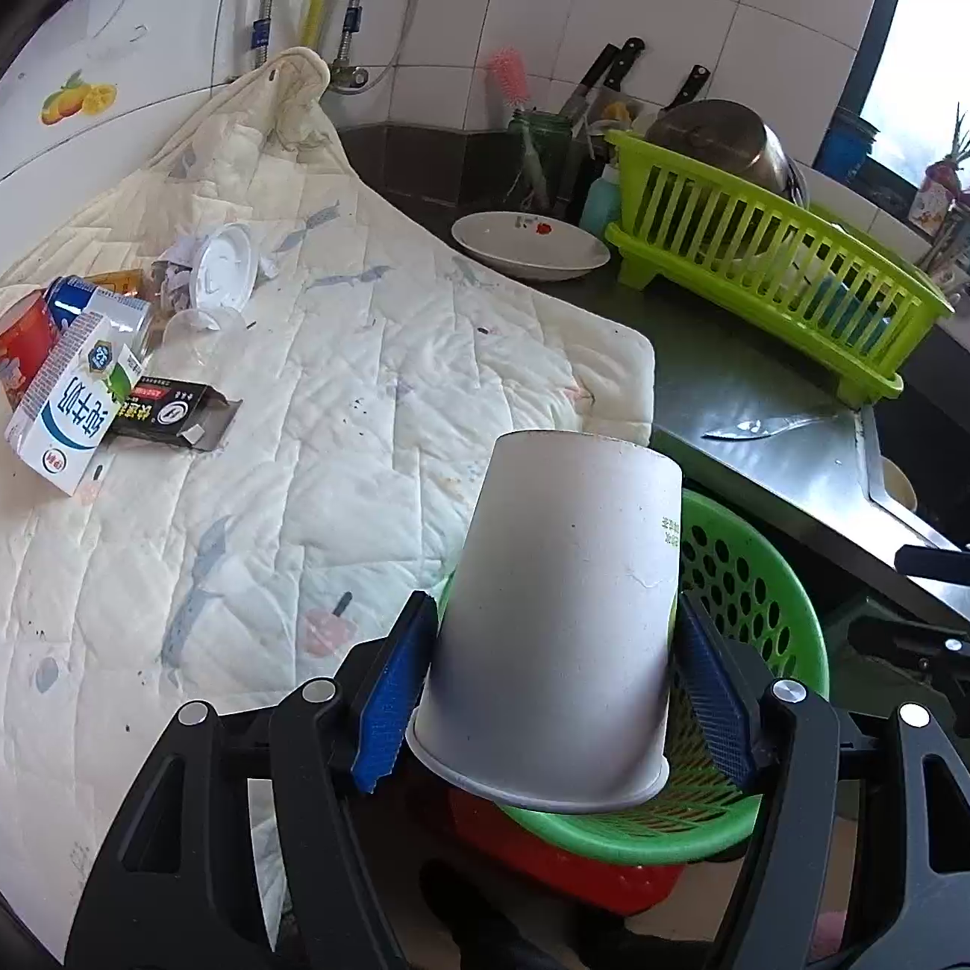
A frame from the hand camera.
Depth comparison of the white plate at (519, 244) and the white paper cup at (544, 698): the farther is the white plate.
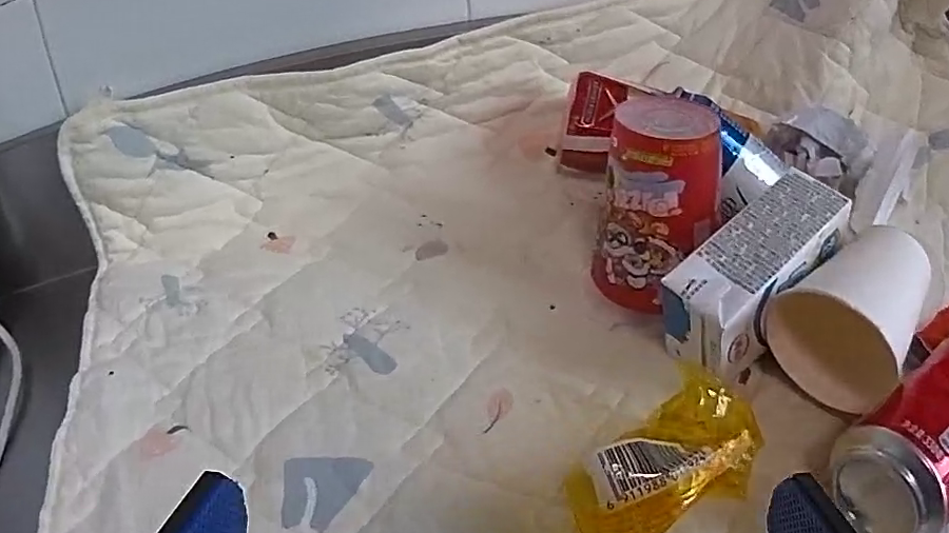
Depth comparison of the yellow wrapper at (698, 445) and the red can at (662, 164): the farther is the red can.
